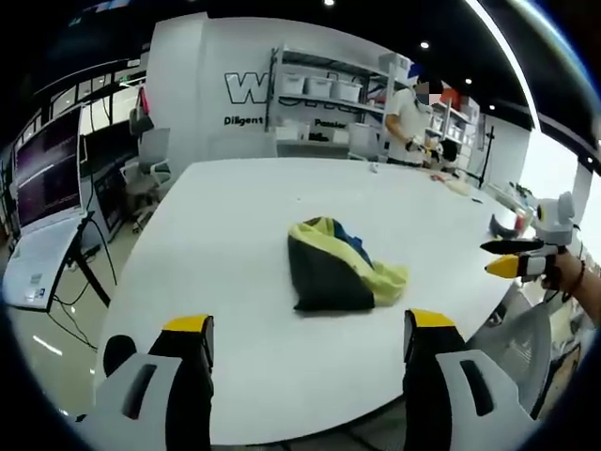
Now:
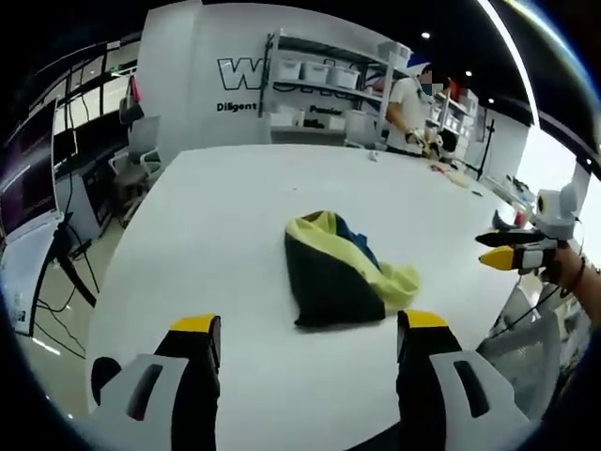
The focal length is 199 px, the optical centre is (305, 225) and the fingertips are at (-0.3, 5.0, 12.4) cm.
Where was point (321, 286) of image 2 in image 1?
[318, 278]
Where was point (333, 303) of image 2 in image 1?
[328, 292]
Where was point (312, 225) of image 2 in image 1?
[312, 228]
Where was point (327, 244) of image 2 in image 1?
[325, 244]
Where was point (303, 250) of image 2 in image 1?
[304, 249]
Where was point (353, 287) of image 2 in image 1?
[346, 280]
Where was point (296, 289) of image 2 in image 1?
[296, 282]
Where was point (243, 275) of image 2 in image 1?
[249, 271]
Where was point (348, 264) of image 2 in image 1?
[343, 261]
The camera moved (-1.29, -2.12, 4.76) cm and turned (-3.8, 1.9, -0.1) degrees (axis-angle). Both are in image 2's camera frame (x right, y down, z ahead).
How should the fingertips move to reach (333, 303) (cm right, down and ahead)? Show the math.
Match in image 1: (328, 292)
Lens distortion: small
Without the rotation = (328, 292) rotated by (3.8, -1.9, 0.1) degrees = (321, 277)
Disparity in y = 277 - 303 = -26 px
Pixels from centre = 277 - 225 = 52 px
Depth = (focal length · move down - pixels from centre · move ahead) / disparity = (199 · (-2.12) - 52 · 4.76) / (-26) = (-421.88 - 247.52) / (-26) = -669.4 / (-26) = 25.7 cm
Right of the camera ≈ 4.0 cm
Down from the camera ≈ 10.7 cm
From the fingertips = (right, down, depth) - fingertips = (4.0, 10.7, 25.7) - (-0.3, 5.0, 12.4) = (4.3, 5.7, 13.3) cm
Is that point where the fingertips would close? no
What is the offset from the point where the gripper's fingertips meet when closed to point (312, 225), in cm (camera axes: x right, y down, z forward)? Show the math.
Match in image 1: (312, 228)
Lens distortion: small
Without the rotation = (312, 228) rotated by (3.8, -1.9, 0.1) degrees = (305, 215)
Disparity in y = 215 - 225 = -10 px
Pixels from centre = 215 - 225 = -10 px
Depth = (focal length · move down - pixels from centre · move ahead) / disparity = (199 · (-2.12) - (-10) · 4.76) / (-10) = (-421.88 - (-47.6)) / (-10) = -374.28 / (-10) = 37.4 cm
Right of the camera = (x - centre x) · depth / focal length = (312 - 305) · 37.4 / 199 = 1.3 cm
Down from the camera = (y - centre y) · depth / focal length = (225 - 225) · 37.4 / 199 = 0.0 cm
From the fingertips = (right, down, depth) - fingertips = (1.3, 0.0, 37.4) - (-0.3, 5.0, 12.4) = (1.6, -5.0, 25.0) cm
Is that point where the fingertips would close? no
